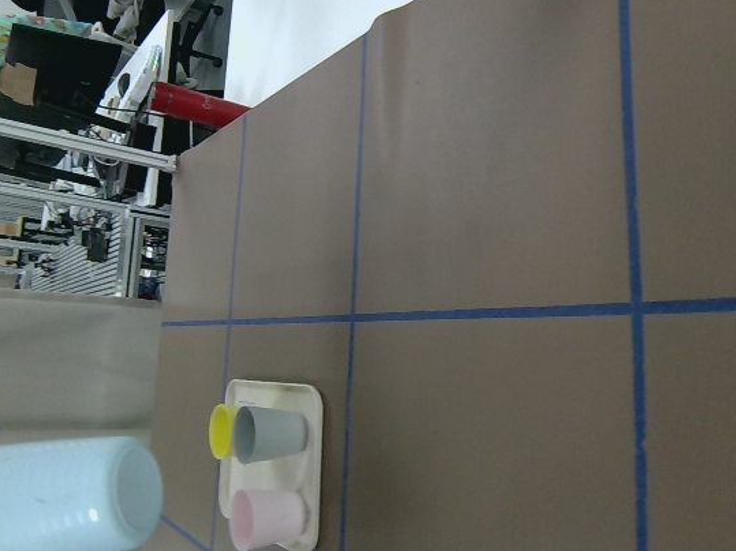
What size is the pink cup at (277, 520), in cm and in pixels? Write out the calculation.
True size ~ 9.7 cm
Opposite edges: (231, 520), (305, 520)
Apparent size = 305 - 231 = 74 px
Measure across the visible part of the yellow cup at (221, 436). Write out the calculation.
True size ~ 7.6 cm
Opposite edges: (219, 459), (224, 404)
Apparent size = sqrt((224 - 219)**2 + (459 - 404)**2) = 55 px
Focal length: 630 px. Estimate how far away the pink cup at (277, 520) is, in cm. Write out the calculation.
Depth = focal length * true size / apparent size = 630 * 9.7 / 74 = 82.6 cm
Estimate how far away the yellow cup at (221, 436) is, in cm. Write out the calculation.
Depth = focal length * true size / apparent size = 630 * 7.6 / 55 = 87.1 cm
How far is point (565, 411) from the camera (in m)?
0.533
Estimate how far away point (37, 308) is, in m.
1.821
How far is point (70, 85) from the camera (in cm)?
214.0
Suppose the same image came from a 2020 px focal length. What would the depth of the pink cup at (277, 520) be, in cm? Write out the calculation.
Depth = focal length * true size / apparent size = 2020 * 9.7 / 74 = 264.8 cm
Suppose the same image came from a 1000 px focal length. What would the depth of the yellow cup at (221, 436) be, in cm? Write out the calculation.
Depth = focal length * true size / apparent size = 1000 * 7.6 / 55 = 138.2 cm
